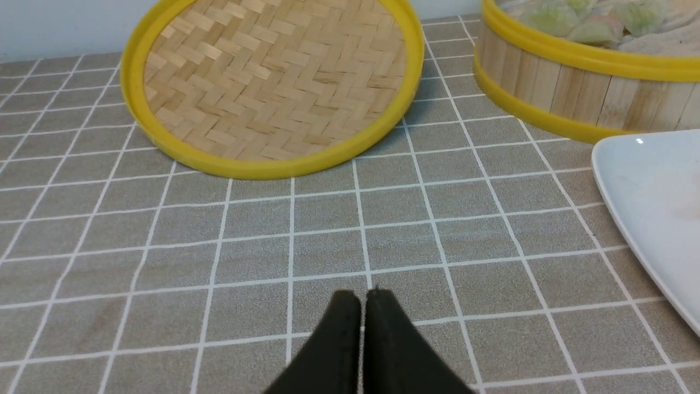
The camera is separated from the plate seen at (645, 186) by 335mm.
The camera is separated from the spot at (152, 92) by 427mm.
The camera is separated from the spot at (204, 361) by 263mm.
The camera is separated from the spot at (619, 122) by 372mm.
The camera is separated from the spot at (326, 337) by 90mm.
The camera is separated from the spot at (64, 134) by 443mm.
